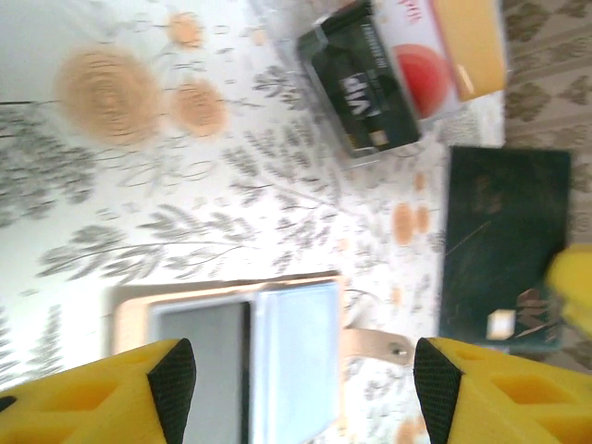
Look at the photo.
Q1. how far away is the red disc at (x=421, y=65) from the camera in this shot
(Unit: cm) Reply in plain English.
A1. The scene depth at the red disc at (x=421, y=65) is 22.2 centimeters.

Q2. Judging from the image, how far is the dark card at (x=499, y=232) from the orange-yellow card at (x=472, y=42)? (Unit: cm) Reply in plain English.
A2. The vector from the dark card at (x=499, y=232) to the orange-yellow card at (x=472, y=42) has a length of 12.8 centimeters.

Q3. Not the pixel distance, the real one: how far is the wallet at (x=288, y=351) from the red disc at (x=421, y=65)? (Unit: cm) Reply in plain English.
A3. The actual distance between the wallet at (x=288, y=351) and the red disc at (x=421, y=65) is close to 19.3 centimeters.

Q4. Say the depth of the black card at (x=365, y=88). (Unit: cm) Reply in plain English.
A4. From the lens, the black card at (x=365, y=88) is about 22.3 centimeters away.

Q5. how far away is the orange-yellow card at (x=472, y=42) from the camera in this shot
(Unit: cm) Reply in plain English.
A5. In camera coordinates, the orange-yellow card at (x=472, y=42) has a depth of 21.1 centimeters.

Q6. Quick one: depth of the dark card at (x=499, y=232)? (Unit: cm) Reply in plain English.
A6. In this image, the depth of the dark card at (x=499, y=232) is roughly 14.9 centimeters.

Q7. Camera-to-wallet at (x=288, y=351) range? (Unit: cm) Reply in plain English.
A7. The scene depth at the wallet at (x=288, y=351) is 21.4 centimeters.

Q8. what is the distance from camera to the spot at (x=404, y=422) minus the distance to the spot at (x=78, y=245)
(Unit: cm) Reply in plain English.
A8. The camera's distance to the spot at (x=404, y=422) is greater than its distance to the spot at (x=78, y=245) by 19.0 centimeters.

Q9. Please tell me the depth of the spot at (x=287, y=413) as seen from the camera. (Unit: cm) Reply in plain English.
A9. As far as I can tell, the spot at (x=287, y=413) is 21.2 centimeters from the camera.

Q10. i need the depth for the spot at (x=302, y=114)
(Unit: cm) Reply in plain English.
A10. The z-distance from the camera to the spot at (x=302, y=114) is 23.9 centimeters.

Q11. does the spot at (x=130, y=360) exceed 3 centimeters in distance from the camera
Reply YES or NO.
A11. YES

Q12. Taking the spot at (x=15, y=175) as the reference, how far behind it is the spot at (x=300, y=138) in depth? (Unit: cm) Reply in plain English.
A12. Depth-wise, the spot at (x=300, y=138) exceeds the spot at (x=15, y=175) by 10.8 centimeters.

